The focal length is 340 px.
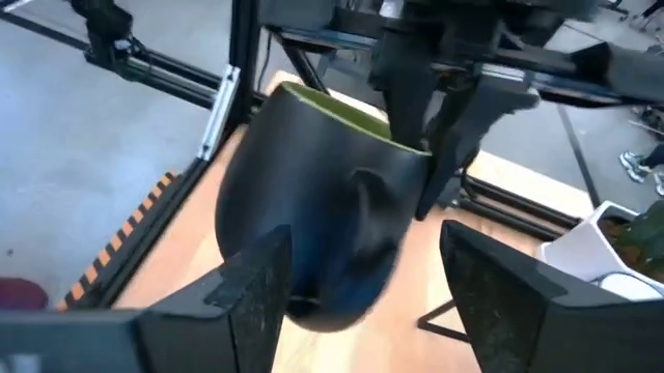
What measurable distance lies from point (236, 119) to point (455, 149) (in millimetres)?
482

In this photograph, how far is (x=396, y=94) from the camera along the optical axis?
0.536 ft

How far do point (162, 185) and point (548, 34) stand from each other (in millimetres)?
476

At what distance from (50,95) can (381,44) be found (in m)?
1.803

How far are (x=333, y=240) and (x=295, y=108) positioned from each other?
5.6cm

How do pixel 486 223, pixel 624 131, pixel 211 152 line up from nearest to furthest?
pixel 211 152, pixel 486 223, pixel 624 131

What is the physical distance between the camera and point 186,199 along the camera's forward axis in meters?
0.476

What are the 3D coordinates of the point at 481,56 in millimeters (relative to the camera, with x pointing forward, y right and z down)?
(148, 67, -57)

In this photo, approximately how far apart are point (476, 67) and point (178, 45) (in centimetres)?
209.2

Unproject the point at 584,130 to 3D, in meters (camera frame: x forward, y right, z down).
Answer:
(2.740, 2.080, -0.454)

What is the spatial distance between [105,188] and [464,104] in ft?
4.692

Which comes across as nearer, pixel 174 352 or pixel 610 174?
pixel 174 352

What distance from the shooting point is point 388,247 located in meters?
0.138

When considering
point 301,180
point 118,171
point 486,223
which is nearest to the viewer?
point 301,180

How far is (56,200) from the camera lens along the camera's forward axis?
1181mm

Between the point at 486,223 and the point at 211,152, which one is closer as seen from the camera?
the point at 211,152

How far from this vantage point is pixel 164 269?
409 millimetres

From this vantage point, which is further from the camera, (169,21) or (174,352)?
(169,21)

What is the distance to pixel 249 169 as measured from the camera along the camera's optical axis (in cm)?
14.5

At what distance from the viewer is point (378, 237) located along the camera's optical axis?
133mm

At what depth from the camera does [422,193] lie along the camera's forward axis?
0.541 ft

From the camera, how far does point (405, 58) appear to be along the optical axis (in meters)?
0.157

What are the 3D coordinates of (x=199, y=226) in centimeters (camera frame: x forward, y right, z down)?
(45.7, -17.9, 5.6)
